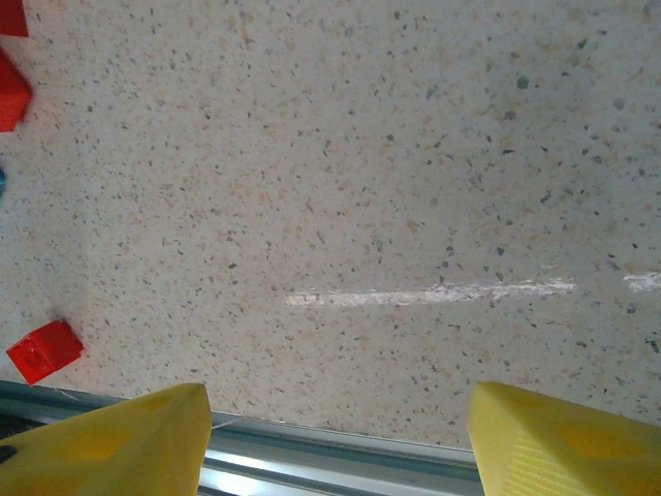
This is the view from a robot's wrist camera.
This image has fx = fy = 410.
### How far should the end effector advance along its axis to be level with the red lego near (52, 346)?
15.0 centimeters

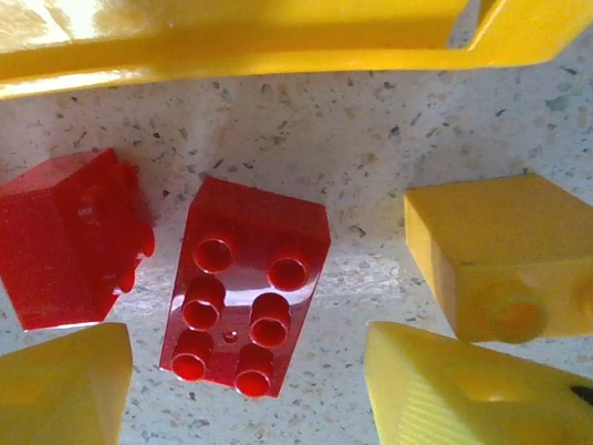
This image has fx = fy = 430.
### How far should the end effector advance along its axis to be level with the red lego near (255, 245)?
1.2 centimeters

